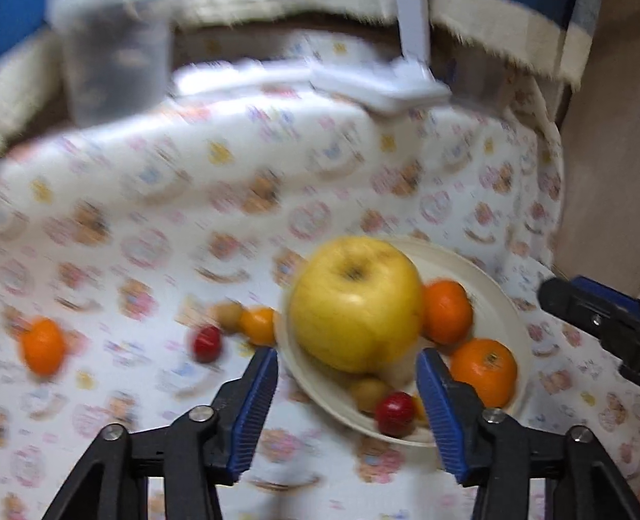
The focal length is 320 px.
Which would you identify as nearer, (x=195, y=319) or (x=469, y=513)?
(x=469, y=513)

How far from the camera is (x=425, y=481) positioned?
14.9 centimetres

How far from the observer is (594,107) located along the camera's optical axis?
239mm

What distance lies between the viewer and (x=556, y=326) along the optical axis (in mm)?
262

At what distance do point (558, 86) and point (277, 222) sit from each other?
39.6 centimetres

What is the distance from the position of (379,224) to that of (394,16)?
0.204 m

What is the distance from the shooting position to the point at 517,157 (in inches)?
11.88

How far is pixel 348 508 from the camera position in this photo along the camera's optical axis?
13.6 centimetres

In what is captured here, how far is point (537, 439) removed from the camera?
0.060 m

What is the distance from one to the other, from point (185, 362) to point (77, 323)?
0.354 ft

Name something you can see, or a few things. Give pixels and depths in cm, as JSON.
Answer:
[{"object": "small orange fruit", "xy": [258, 324], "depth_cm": 20.9}, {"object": "big yellow apple", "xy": [356, 304], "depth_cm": 16.2}, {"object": "cream plate", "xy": [493, 296], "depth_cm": 25.0}, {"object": "small red fruit", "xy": [395, 415], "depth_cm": 15.7}]

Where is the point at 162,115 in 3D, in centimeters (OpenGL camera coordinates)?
(-10.4, 9.4, -17.4)

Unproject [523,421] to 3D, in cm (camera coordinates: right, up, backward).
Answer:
(14.8, -11.9, -17.6)

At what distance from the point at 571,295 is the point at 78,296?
1.075ft

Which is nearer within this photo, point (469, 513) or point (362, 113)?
point (469, 513)

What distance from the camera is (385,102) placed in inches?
8.08

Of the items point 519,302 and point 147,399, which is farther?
point 519,302

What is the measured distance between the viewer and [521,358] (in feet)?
0.641
